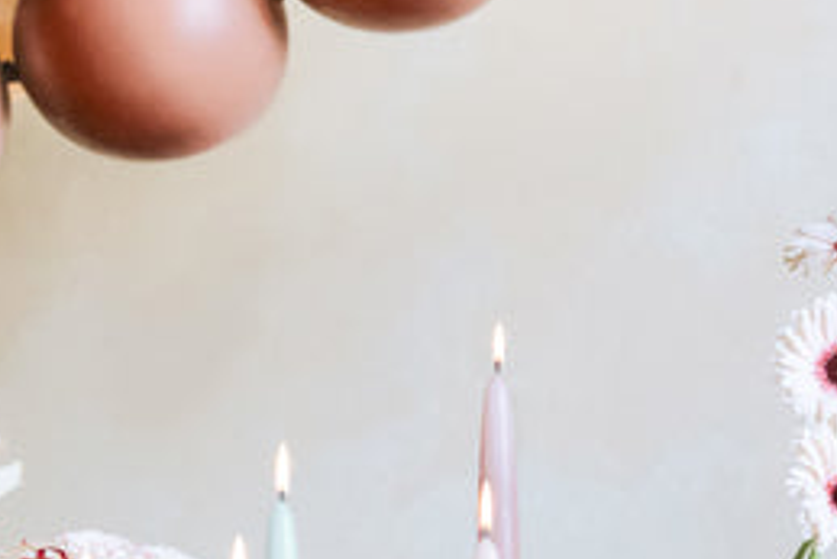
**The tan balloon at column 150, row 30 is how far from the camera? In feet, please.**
Approx. 6.3 ft.

